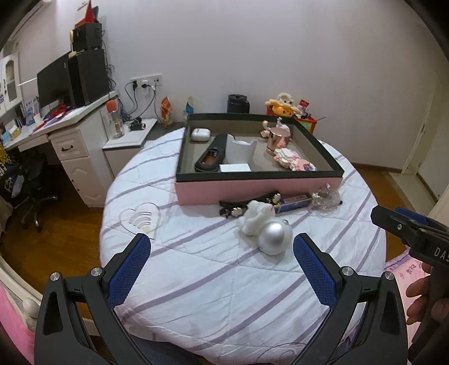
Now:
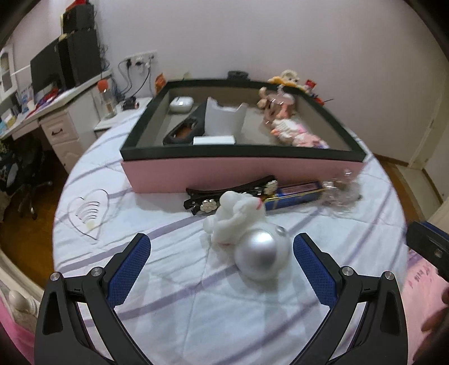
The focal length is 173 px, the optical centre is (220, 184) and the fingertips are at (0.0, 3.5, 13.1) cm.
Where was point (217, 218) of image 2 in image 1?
[246, 217]
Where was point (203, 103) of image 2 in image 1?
[219, 134]
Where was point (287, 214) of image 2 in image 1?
[287, 216]
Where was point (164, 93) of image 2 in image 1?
[187, 125]
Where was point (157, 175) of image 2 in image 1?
[200, 192]
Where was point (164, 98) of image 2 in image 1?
[187, 130]
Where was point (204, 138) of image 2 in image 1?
[227, 165]
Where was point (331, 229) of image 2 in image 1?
[318, 225]
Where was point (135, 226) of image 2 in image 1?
[185, 228]
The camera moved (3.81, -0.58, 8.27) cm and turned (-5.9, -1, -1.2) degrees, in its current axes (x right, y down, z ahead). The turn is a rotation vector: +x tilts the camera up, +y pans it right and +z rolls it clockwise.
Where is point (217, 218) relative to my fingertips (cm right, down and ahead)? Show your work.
Match in image 1: (246, 217)
Lens distortion: small
With the camera's turn undone = (246, 217) rotated by (5.9, 1, 1.2) degrees = (248, 199)
Parallax in x = 248 − 217 = 31 px
Pixels from centre = 248 − 220 = 28 px
Depth = (focal length × move right − pixels from centre × move ahead) / parallax = (173 × 3.81 − 28 × 8.27) / 31 = (659.13 − 231.56) / 31 = 427.57 / 31 = 13.8 cm
Right of the camera = (x − centre x) × depth / focal length = (217 − 220) × 13.8 / 173 = -0.2 cm
Down from the camera = (y − centre y) × depth / focal length = (218 − 184) × 13.8 / 173 = 2.7 cm
From the fingertips = (right, down, depth) − fingertips = (-0.2, 2.7, 13.8) − (0.0, 3.5, 13.1) = (-0.2, -0.8, 0.7) cm
Would closing now pinch that exact spot? maybe
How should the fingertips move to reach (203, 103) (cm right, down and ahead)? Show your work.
Match in image 1: (219, 134)
Lens distortion: too large to triangulate
Depth ≈ 29.8 cm
Right of the camera ≈ -3.2 cm
Down from the camera ≈ -15.2 cm
From the fingertips = (right, down, depth) − fingertips = (-3.2, -15.2, 29.8) − (0.0, 3.5, 13.1) = (-3.2, -18.7, 16.7) cm
Would closing now pinch that exact spot? no
